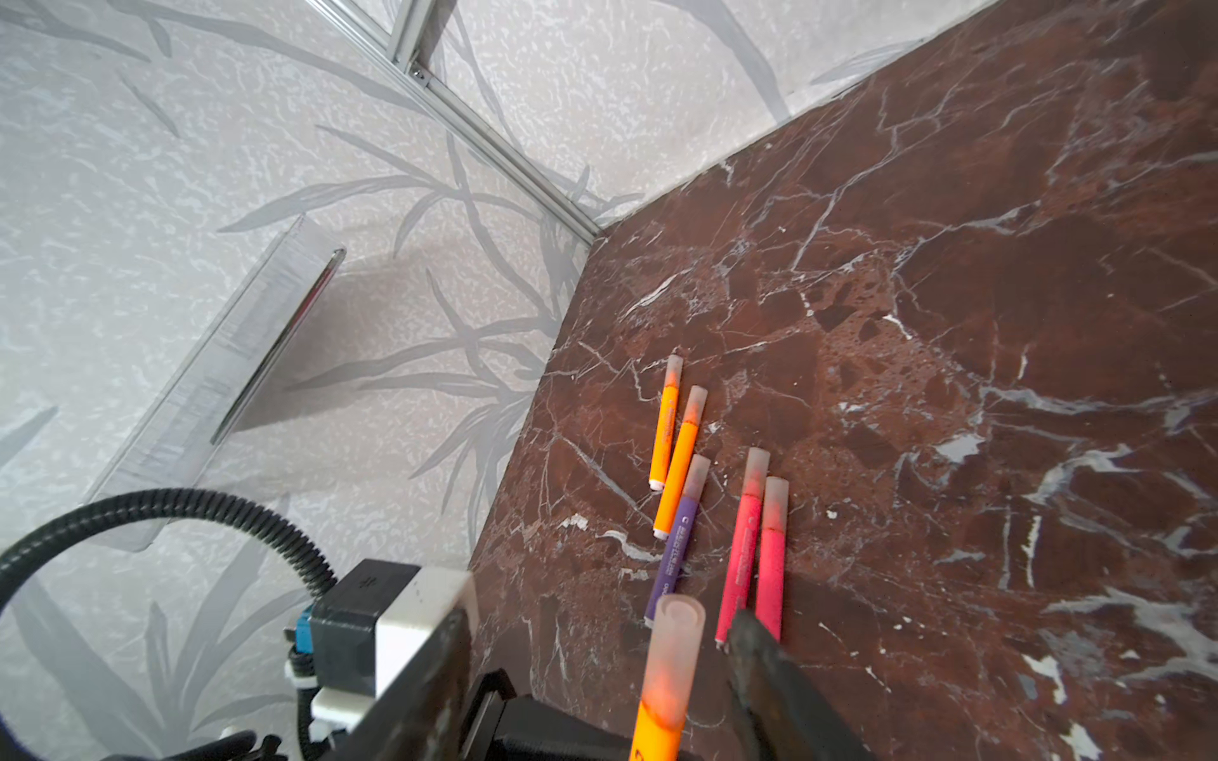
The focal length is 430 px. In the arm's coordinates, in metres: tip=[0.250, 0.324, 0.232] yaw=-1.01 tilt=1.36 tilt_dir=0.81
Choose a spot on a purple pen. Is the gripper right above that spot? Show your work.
Purple pen: pixel (695, 479)
Spot straight below the gripper: (944, 732)
Error right in the picture ≈ -0.096 m
Error up in the picture ≈ 0.169 m
Picture right, in the arm's axes = (cos(yaw), sin(yaw)) = (cos(-1.01), sin(-1.01)) = (0.532, -0.847)
Picture up, in the arm's axes = (-sin(yaw), cos(yaw)) = (0.847, 0.532)
Move = error right × picture right + error up × picture up = -0.096 × (0.532, -0.847) + 0.169 × (0.847, 0.532) = (0.092, 0.171) m
Target = tip + move = (0.250, 0.324) + (0.092, 0.171) = (0.342, 0.495) m
Length of the move = √(0.092² + 0.171²) = 0.194 m
Lined up (within 0.02 m)? 0.194 ≥ 0.02, so no
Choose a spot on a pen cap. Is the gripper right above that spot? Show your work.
Pen cap: pixel (776, 484)
Spot straight below the gripper: (944, 732)
Error right in the picture ≈ -0.032 m
Error up in the picture ≈ 0.135 m
Picture right, in the arm's axes = (cos(yaw), sin(yaw)) = (cos(-1.01), sin(-1.01)) = (0.532, -0.847)
Picture up, in the arm's axes = (-sin(yaw), cos(yaw)) = (0.847, 0.532)
Move = error right × picture right + error up × picture up = -0.032 × (0.532, -0.847) + 0.135 × (0.847, 0.532) = (0.097, 0.099) m
Target = tip + move = (0.250, 0.324) + (0.097, 0.099) = (0.347, 0.423) m
Length of the move = √(0.097² + 0.099²) = 0.139 m
Lined up (within 0.02 m)? 0.139 ≥ 0.02, so no
